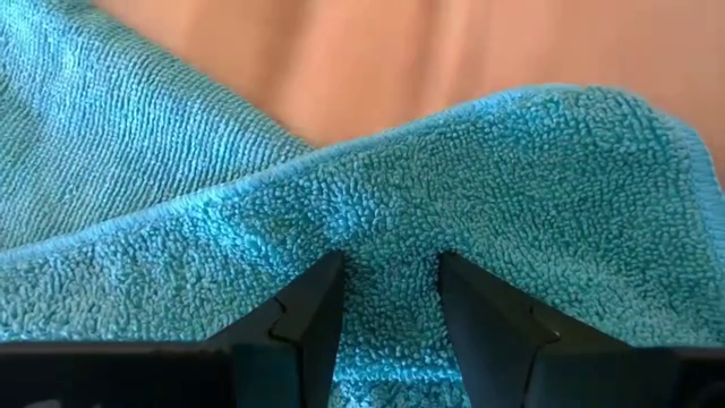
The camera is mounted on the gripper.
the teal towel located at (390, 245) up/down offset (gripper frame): 0.4 inches up
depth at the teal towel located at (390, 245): 4.0 inches
